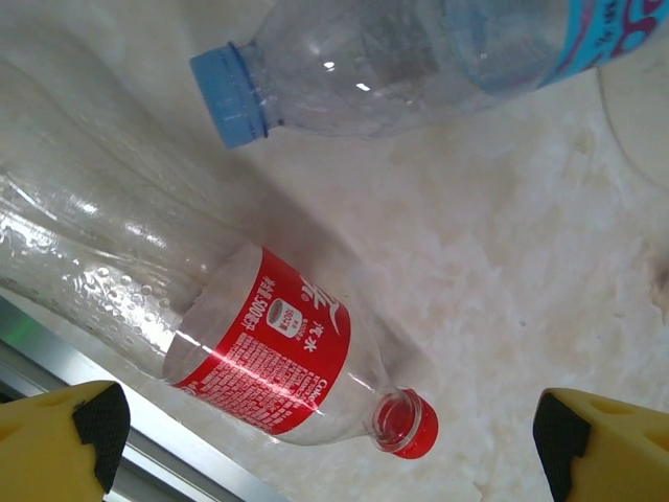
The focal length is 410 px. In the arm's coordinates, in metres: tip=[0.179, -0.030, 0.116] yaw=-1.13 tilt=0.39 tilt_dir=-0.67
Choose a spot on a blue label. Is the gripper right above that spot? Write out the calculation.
Blue label: at (607, 28)
Spot straight below the gripper: (280, 317)
Gap right in the picture ≈ 0.108 m
Gap up in the picture ≈ 0.094 m
Picture right, in the arm's axes = (cos(yaw), sin(yaw)) = (cos(-1.13), sin(-1.13)) = (0.427, -0.904)
Picture up, in the arm's axes = (-sin(yaw), cos(yaw)) = (0.904, 0.427)
Move = gap right × picture right + gap up × picture up = 0.108 × (0.427, -0.904) + 0.094 × (0.904, 0.427) = (0.131, -0.057) m
Goal = tip + move = (0.179, -0.030) + (0.131, -0.057) = (0.310, -0.087) m
Distance to move = √(0.131² + (-0.057)²) = 0.143 m
Lined up (within 0.02 m)? 0.143 ≥ 0.02, so no
